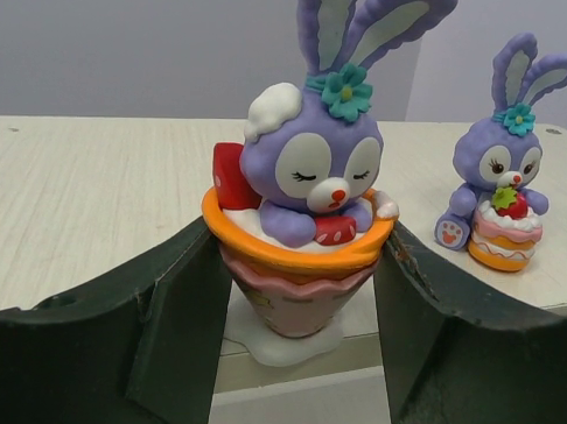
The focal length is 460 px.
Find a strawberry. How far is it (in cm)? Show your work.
Location: (236, 195)
Opposite edges: (226, 142), (241, 208)
Span in pixels = √((241 − 226)² + (208 − 142)²) = 68 px
Real span ≈ 1.8 cm
Distance = focal length × real span ÷ span in pixels = 460 × 1.8 ÷ 68 = 12.2 cm
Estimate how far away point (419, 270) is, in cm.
9.2
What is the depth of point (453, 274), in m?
0.091
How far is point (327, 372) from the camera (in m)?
0.142
